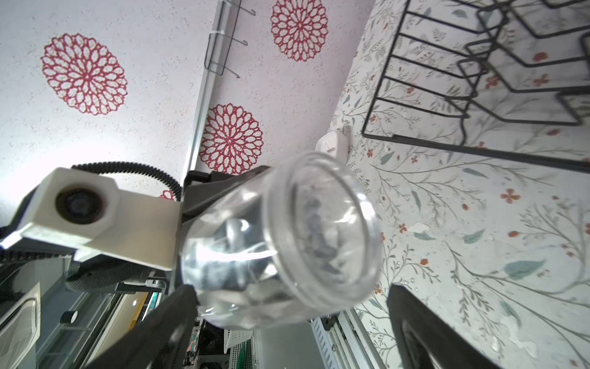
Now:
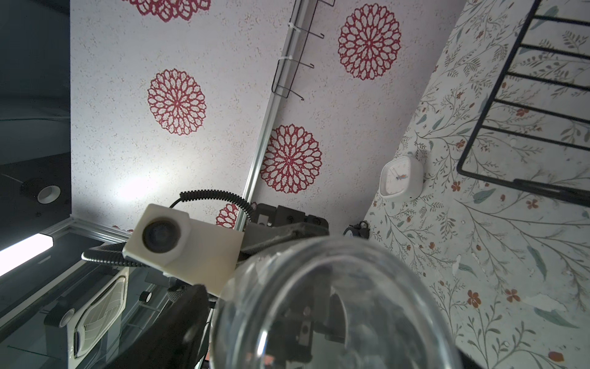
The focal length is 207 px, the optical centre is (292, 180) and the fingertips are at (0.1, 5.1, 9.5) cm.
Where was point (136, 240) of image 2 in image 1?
[48, 210]
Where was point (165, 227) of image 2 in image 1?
[84, 196]
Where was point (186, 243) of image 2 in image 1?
[116, 211]
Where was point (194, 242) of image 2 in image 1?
[125, 212]
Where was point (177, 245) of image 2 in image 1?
[105, 214]
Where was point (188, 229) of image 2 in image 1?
[116, 196]
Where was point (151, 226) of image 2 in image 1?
[66, 195]
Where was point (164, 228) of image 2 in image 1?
[84, 197]
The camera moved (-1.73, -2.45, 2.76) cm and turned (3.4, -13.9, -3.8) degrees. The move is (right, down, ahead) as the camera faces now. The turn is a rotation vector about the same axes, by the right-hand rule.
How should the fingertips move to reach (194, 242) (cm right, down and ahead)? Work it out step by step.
Match in image 1: (125, 212)
Lens distortion: small, but non-square pixels can throw off triangulation
Depth by eye ≈ 13.9 cm
Right of the camera ≈ -6.6 cm
Down from the camera ≈ 3.9 cm
Offset = (right, down, depth) - fingertips = (-6.6, 3.9, 13.9) - (0.1, 5.1, 9.5) = (-6.7, -1.2, 4.4) cm
Between the fingers? no
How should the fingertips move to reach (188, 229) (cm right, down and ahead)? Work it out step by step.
Match in image 1: (116, 196)
Lens distortion: small, but non-square pixels can throw off triangulation
Depth by eye ≈ 13.3 cm
Right of the camera ≈ -6.7 cm
Down from the camera ≈ 2.9 cm
Offset = (right, down, depth) - fingertips = (-6.7, 2.9, 13.3) - (0.1, 5.1, 9.5) = (-6.8, -2.2, 3.8) cm
Between the fingers? no
